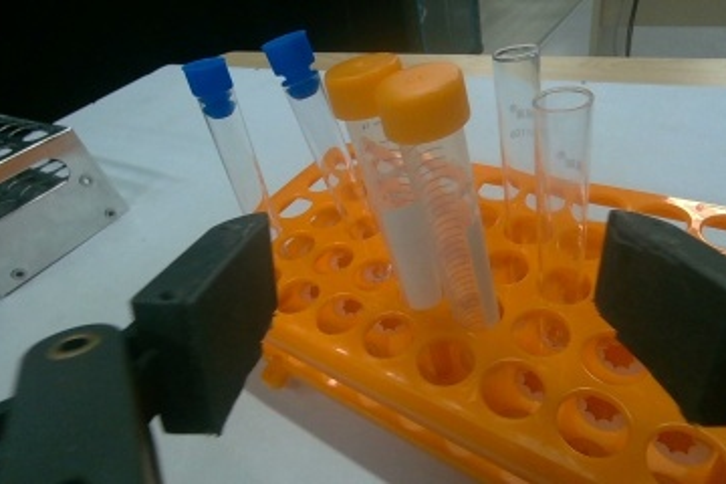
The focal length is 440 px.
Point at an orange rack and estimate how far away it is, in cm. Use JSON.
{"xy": [525, 398], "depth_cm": 13.0}
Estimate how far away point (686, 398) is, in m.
0.073
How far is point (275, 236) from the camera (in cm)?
20.5
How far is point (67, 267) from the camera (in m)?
0.309
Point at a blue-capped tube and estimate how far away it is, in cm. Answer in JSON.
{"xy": [208, 75], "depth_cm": 16.2}
